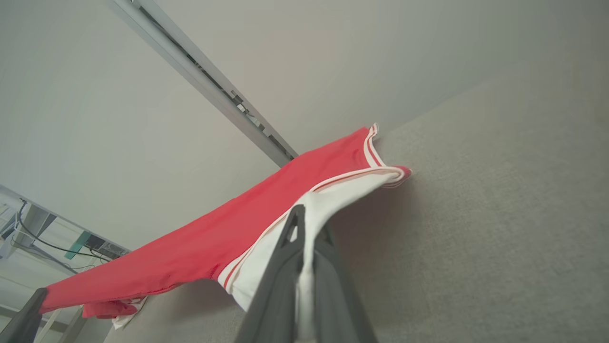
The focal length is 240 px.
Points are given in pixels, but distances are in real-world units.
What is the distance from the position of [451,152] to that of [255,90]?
0.449 metres

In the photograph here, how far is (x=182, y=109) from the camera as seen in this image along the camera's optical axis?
587mm

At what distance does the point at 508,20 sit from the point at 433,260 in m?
0.502

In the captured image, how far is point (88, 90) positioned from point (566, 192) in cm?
83.0

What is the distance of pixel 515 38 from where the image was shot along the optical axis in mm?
432

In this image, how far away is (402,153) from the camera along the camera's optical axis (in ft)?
0.925

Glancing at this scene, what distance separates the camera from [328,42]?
472 mm

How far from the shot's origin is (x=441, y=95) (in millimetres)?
526

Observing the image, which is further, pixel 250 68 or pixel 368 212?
pixel 250 68

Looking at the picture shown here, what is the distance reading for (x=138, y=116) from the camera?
23.61 inches

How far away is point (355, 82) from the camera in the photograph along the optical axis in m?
0.524

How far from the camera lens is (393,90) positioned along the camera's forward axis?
529mm

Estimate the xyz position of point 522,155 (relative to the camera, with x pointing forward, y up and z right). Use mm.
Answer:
(188, 12, 179)

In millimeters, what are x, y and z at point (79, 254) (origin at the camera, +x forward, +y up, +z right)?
(1196, -444, -1187)

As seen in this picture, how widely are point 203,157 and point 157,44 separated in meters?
0.308

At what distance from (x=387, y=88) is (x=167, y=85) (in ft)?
1.668

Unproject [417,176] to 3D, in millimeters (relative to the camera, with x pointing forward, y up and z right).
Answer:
(241, -7, 116)

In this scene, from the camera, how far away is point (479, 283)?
148mm

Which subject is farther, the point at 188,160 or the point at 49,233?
the point at 49,233

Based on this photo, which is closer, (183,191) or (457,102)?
(457,102)

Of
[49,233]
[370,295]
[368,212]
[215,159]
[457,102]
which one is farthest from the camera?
[49,233]

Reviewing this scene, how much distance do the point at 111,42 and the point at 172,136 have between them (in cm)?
24.2

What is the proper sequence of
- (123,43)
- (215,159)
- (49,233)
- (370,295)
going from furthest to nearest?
1. (49,233)
2. (215,159)
3. (123,43)
4. (370,295)
